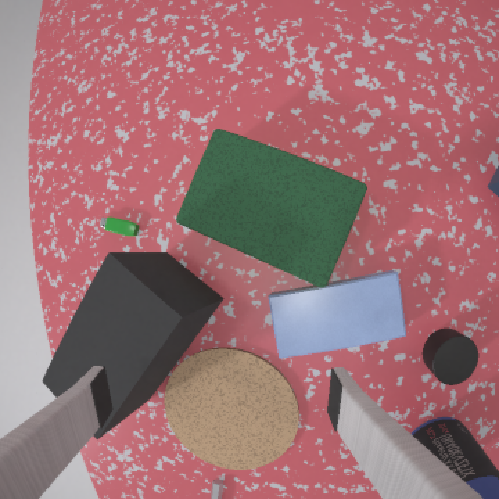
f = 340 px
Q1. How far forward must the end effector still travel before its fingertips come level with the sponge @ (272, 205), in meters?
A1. roughly 0.059 meters

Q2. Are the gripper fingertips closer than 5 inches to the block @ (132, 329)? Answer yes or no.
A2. yes

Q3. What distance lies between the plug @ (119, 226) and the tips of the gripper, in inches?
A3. roughly 5.9 inches

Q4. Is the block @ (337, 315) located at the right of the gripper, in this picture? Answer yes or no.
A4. yes

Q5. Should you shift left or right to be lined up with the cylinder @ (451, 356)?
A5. right

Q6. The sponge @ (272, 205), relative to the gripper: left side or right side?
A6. right

